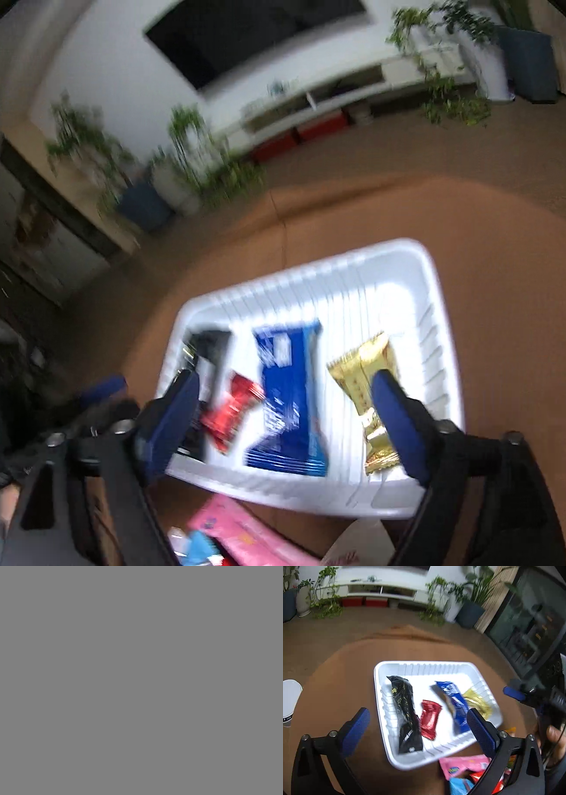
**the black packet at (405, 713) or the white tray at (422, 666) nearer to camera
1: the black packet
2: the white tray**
1: the black packet

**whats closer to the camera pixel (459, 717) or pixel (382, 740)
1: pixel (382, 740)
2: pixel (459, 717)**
1: pixel (382, 740)

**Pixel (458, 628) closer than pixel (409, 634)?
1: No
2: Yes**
1: No

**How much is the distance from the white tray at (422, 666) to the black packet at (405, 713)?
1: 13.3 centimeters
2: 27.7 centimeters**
1: 13.3 centimeters

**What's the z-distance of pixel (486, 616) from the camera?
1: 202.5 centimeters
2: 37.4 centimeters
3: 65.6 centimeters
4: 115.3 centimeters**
1: 202.5 centimeters

